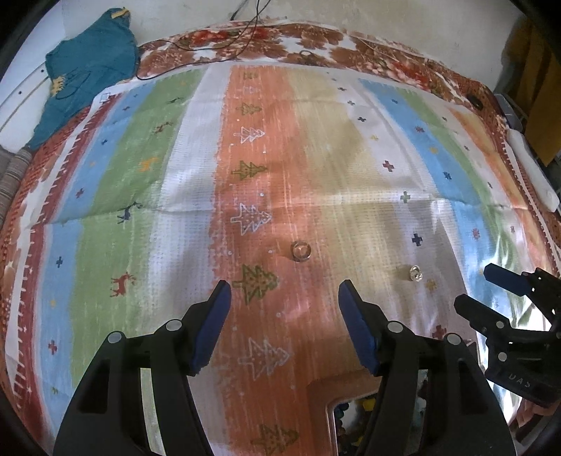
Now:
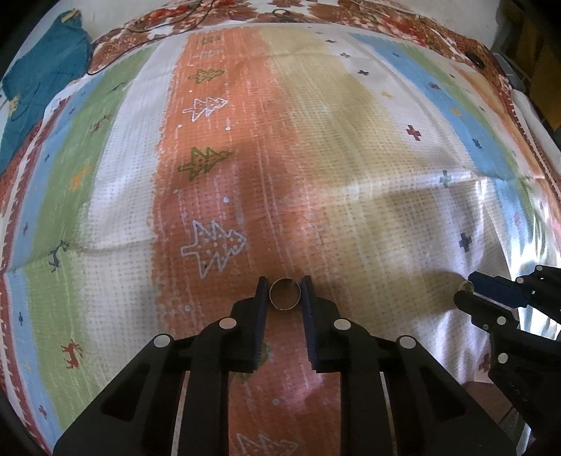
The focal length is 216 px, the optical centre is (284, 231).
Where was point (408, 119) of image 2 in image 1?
[386, 156]
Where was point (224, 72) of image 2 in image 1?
[261, 109]
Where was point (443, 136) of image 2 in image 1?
[413, 169]
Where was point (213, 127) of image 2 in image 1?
[254, 149]
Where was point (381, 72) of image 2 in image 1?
[375, 119]
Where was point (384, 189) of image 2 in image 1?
[358, 199]
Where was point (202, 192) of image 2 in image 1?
[248, 187]
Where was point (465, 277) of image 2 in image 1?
[416, 263]
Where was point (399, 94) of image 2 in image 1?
[385, 137]
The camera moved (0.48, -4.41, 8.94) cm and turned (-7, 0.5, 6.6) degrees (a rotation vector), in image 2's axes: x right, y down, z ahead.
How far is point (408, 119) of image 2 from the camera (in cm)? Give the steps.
In image 1: (386, 156)
Lens distortion: too large to triangulate
Depth ~ 17.1 cm
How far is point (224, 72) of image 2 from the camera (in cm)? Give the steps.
In image 1: (261, 109)
Lens distortion: too large to triangulate
Depth ~ 18.7 cm
